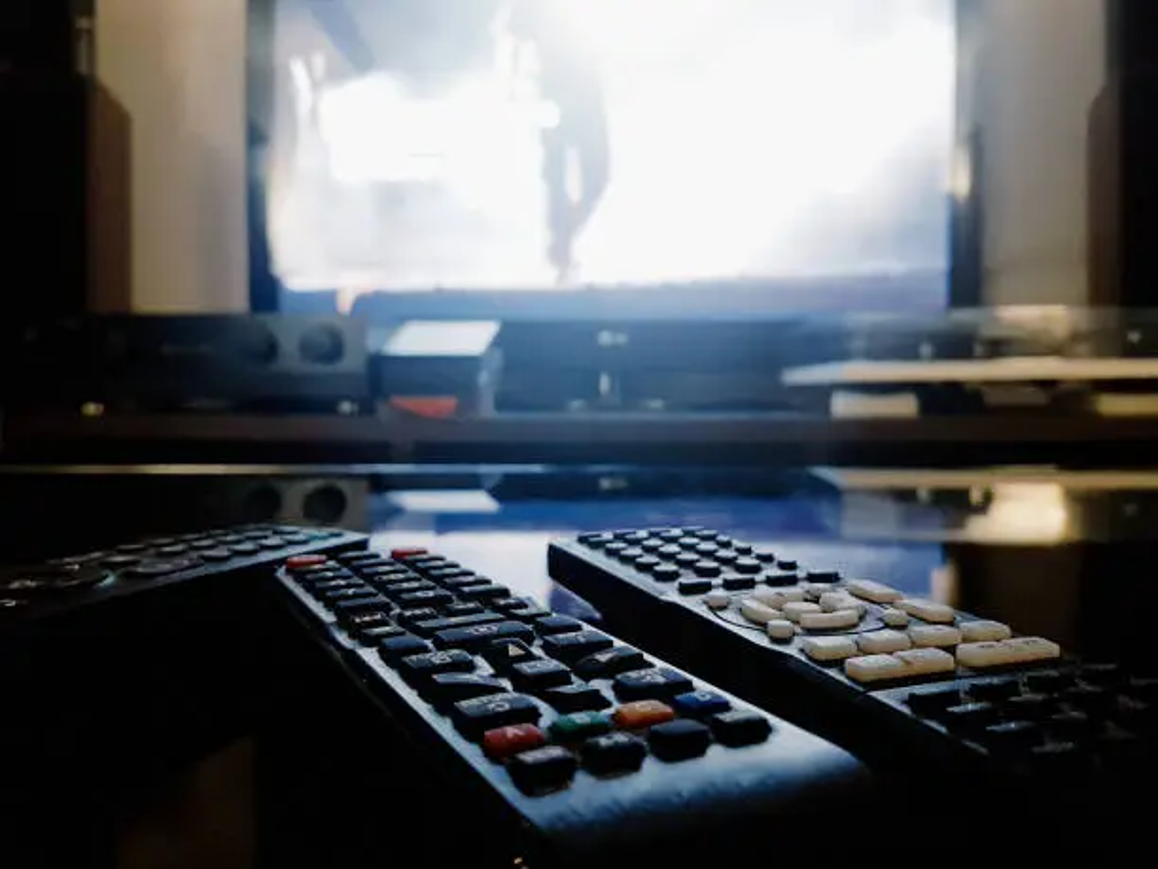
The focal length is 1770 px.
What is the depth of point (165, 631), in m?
0.352
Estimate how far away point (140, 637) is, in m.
0.342
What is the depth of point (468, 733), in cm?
26.9
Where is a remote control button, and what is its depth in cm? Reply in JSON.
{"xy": [1007, 652], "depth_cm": 30.6}
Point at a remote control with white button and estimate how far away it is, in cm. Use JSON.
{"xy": [867, 659], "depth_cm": 29.2}
